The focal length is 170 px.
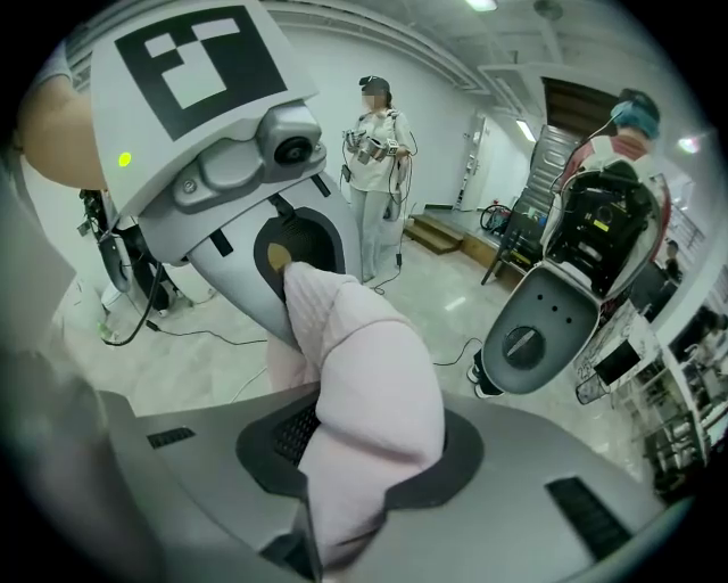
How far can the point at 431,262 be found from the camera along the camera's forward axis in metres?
1.966

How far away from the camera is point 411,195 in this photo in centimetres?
243.7

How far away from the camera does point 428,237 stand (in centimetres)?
228.4

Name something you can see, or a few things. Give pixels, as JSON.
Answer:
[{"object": "person", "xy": [373, 170]}]

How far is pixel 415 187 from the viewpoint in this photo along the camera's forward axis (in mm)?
2383

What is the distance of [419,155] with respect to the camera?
2.038 meters

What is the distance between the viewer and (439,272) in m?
1.814

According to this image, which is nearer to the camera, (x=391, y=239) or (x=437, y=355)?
(x=437, y=355)

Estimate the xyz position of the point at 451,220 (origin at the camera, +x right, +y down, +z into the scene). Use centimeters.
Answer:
(152.0, -127.4, 252.3)

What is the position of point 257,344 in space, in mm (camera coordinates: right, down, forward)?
(-671, 314, 1004)

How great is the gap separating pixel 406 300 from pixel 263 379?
122.2 cm

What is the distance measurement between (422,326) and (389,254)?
1061mm

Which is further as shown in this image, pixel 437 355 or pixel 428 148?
pixel 428 148

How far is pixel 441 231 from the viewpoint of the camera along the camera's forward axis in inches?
88.39

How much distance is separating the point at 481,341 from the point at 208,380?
193.5 centimetres

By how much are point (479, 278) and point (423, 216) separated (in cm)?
137.6

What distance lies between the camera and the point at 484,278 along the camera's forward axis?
166.0 centimetres

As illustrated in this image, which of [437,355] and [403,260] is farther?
[403,260]
